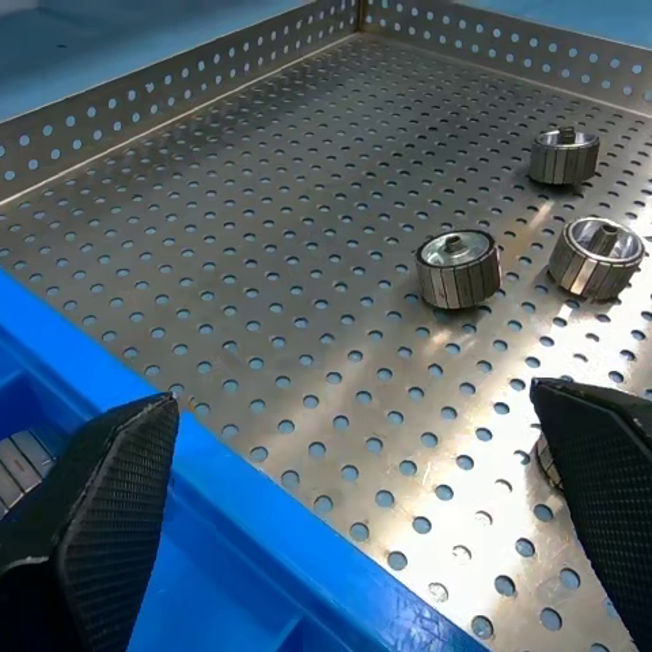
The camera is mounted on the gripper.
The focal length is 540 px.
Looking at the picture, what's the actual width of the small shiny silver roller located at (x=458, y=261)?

0.036 meters

